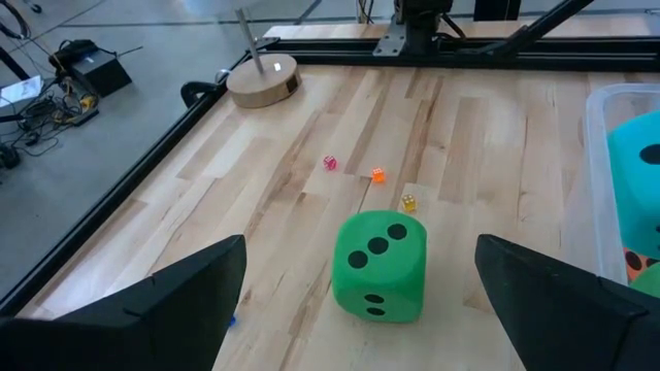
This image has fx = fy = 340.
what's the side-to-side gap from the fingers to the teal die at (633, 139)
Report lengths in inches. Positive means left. -7.5
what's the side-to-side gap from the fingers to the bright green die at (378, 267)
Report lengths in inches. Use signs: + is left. -1.1
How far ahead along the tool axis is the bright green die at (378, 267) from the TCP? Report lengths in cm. 13.8
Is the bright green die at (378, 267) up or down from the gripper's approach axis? down
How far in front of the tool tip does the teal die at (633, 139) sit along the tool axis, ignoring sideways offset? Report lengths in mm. 124
